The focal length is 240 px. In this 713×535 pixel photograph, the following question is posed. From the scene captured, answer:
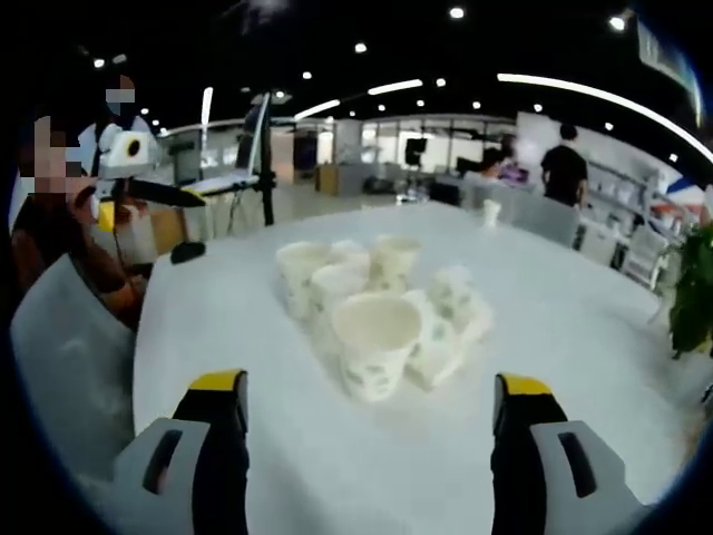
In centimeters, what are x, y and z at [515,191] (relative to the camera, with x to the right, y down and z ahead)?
(64.9, -35.6, 85.8)

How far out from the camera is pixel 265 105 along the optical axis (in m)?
0.465

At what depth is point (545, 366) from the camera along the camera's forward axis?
21.8cm

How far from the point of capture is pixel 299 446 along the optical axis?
14.6 cm

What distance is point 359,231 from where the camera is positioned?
2.078 ft

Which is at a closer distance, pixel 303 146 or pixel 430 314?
pixel 430 314

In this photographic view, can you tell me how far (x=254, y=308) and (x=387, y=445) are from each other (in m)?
0.252

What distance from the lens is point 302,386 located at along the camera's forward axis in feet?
0.669

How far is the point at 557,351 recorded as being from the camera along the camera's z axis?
0.236 meters

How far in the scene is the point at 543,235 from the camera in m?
0.787

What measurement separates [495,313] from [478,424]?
7.70 inches

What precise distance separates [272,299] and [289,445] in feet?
0.739

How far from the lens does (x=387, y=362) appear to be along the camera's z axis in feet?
0.536

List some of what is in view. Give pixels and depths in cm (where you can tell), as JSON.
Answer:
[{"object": "cups", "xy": [384, 293]}, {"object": "white table", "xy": [579, 334]}, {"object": "tipped cup", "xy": [458, 303], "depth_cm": 26.4}]

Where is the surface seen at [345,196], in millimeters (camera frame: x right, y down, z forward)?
(-504, -1659, 5046)

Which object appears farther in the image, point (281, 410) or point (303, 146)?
point (303, 146)

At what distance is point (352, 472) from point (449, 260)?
0.441 m

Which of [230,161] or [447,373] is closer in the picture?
[447,373]
